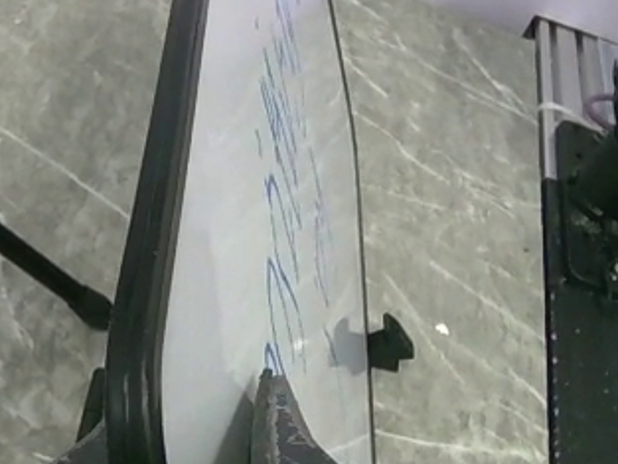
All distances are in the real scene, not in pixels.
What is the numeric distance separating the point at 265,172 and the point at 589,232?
0.475 m

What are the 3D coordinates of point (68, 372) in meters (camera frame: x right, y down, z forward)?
(-0.128, 0.074, 0.397)

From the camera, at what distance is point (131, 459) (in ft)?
0.296

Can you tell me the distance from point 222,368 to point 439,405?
354 mm

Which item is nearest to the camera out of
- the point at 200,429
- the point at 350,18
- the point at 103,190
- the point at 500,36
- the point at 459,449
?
the point at 200,429

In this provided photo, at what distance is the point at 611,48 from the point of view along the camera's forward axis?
2.797 ft

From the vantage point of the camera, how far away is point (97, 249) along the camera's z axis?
0.461 metres

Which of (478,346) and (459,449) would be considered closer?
(459,449)

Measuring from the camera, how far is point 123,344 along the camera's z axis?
98 millimetres

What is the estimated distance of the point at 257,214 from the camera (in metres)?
0.168

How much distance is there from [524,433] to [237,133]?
36.1cm

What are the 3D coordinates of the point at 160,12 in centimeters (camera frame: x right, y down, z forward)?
(-12.5, -18.3, 65.7)

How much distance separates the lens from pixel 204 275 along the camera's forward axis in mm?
125

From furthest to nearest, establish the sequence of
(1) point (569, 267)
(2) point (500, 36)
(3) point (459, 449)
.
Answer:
(2) point (500, 36) → (1) point (569, 267) → (3) point (459, 449)

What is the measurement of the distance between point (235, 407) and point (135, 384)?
0.121ft

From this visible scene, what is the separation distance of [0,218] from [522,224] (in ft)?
1.235

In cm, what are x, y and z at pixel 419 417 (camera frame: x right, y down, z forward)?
(6.4, 10.8, 44.7)

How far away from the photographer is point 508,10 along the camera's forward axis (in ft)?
2.794

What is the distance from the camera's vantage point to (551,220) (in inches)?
24.13

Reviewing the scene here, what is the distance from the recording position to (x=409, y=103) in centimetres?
67.3

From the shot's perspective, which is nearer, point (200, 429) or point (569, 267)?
point (200, 429)

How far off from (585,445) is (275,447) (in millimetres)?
415
